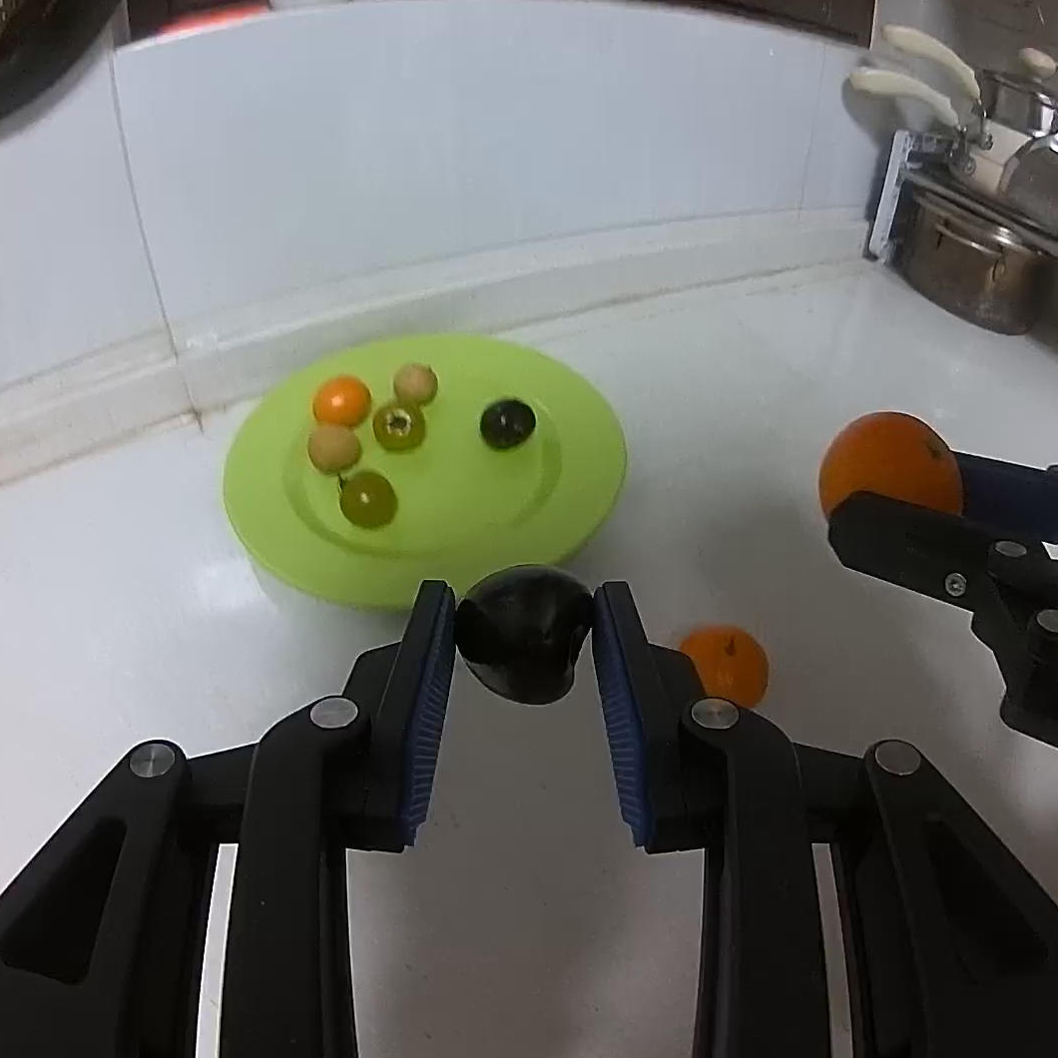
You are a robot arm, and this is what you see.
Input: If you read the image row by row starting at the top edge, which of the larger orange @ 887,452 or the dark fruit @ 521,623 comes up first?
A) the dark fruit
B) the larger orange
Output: B
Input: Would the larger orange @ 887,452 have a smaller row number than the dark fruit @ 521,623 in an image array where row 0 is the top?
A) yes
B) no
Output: A
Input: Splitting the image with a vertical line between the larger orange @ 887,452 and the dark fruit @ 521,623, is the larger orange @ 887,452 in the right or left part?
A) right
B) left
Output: A
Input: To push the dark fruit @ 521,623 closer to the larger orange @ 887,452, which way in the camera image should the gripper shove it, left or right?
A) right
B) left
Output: A
